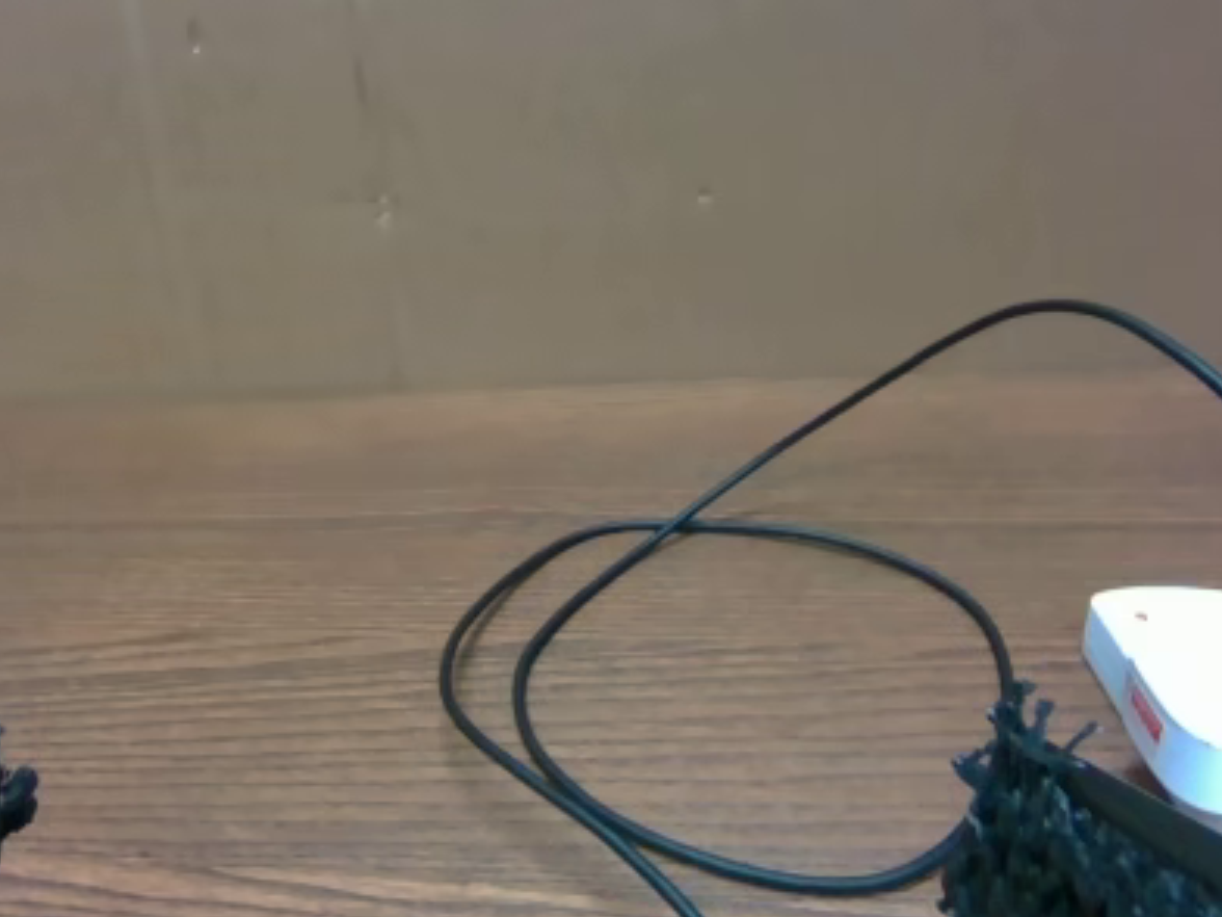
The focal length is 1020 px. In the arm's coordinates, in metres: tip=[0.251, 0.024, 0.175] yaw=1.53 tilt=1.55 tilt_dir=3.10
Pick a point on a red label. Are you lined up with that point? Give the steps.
Red label: pixel (1139, 700)
Going straight down, the gripper lands: below the picture
Error right in the picture ≈ 0.177 m
Error up in the picture ≈ 0.162 m
Picture right, in the arm's axes = (cos(yaw), sin(yaw)) = (cos(1.53), sin(1.53)) = (0.041, 0.999)
Picture up, in the arm's axes = (-sin(yaw), cos(yaw)) = (-0.999, 0.041)
Move = error right × picture right + error up × picture up = 0.177 × (0.041, 0.999) + 0.162 × (-0.999, 0.041) = (-0.155, 0.183) m
New position = tip + move = (0.251, 0.024) + (-0.155, 0.183) = (0.096, 0.207) m
Distance to move = √((-0.155)² + 0.183²) = 0.240 m
Lined up (within 0.02 m)? 0.240 ≥ 0.02, so no
